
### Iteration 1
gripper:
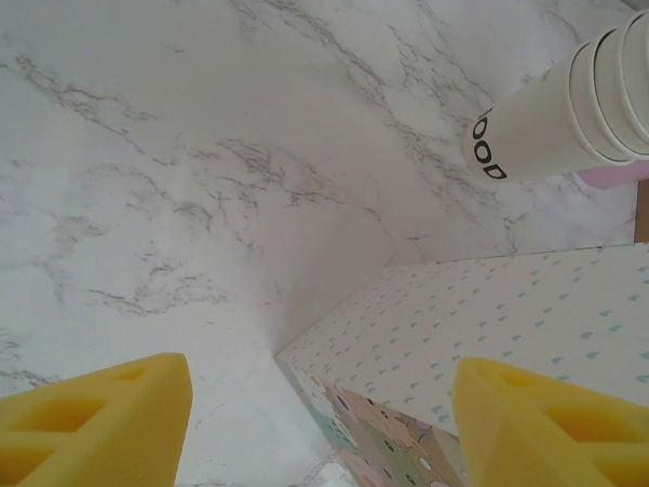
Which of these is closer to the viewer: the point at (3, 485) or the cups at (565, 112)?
point at (3, 485)

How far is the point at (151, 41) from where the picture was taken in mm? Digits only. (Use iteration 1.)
273


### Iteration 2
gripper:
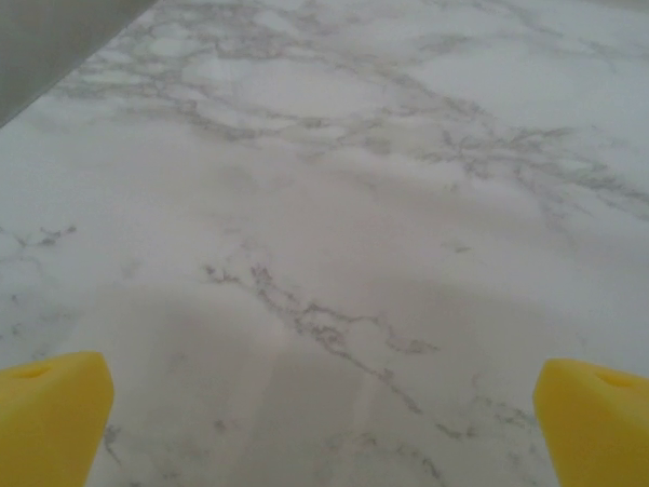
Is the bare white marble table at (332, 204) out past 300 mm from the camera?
no

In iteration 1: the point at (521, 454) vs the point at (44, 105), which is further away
point at (44, 105)

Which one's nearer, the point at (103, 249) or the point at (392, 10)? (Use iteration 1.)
point at (103, 249)

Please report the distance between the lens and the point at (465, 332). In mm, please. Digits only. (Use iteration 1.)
177

